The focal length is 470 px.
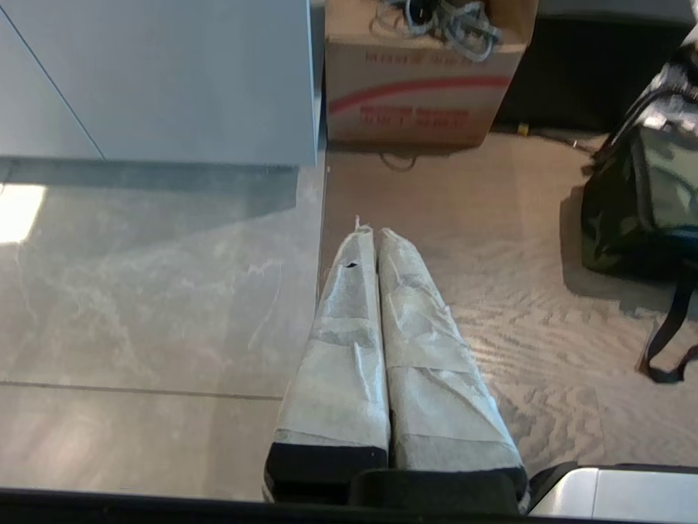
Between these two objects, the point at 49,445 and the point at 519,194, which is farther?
the point at 519,194

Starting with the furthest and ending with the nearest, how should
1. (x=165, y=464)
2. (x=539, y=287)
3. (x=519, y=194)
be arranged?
(x=519, y=194)
(x=539, y=287)
(x=165, y=464)

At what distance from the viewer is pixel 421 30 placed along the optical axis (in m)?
0.72

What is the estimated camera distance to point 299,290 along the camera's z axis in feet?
2.58

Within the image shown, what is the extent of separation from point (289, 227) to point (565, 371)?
513mm

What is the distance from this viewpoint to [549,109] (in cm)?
90.1

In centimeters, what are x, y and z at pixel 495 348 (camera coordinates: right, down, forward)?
(23.4, 13.9, 75.3)

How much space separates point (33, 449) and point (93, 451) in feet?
0.30

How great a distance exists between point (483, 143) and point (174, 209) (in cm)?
60.7

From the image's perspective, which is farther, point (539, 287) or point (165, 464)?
point (539, 287)

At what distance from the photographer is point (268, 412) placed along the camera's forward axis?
2.284ft

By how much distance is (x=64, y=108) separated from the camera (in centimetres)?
65.6

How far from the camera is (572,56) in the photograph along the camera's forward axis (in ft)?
2.59

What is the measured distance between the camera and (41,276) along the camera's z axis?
0.79 metres

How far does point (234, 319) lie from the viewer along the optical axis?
0.76 m

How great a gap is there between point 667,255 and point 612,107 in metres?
0.33

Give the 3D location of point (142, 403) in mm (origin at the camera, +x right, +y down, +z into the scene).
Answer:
(-312, 215, 693)

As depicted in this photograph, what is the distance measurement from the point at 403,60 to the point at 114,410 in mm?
699

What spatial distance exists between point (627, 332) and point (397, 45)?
1.921ft

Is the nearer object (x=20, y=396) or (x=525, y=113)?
(x=20, y=396)

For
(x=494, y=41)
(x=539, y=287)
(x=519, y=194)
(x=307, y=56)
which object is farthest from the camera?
(x=519, y=194)

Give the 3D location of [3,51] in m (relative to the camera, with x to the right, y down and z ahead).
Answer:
(-0.430, -0.263, 0.567)

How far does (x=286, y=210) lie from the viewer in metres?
0.85
